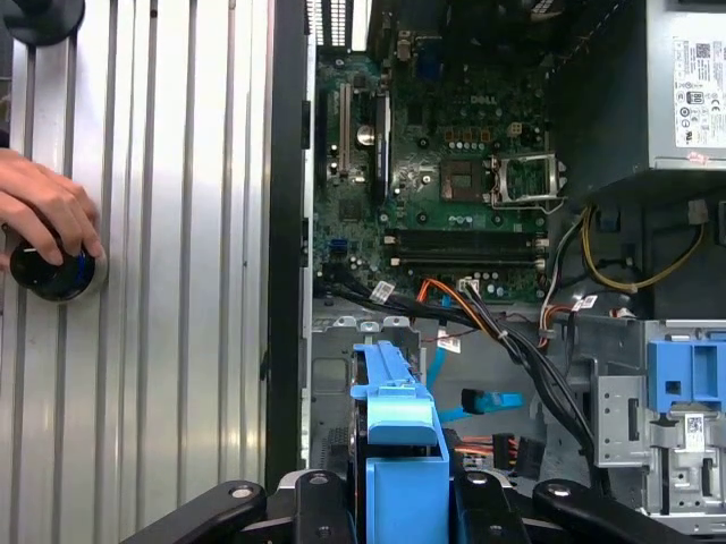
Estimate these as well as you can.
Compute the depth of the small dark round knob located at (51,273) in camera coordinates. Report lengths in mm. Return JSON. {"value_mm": 390}
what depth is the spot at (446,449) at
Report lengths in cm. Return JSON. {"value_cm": 11.5}
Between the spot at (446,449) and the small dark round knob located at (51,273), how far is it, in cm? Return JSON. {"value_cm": 40.4}
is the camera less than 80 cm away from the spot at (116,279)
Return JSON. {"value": true}
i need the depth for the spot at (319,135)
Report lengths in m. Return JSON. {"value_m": 0.438}
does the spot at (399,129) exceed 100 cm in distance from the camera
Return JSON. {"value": false}
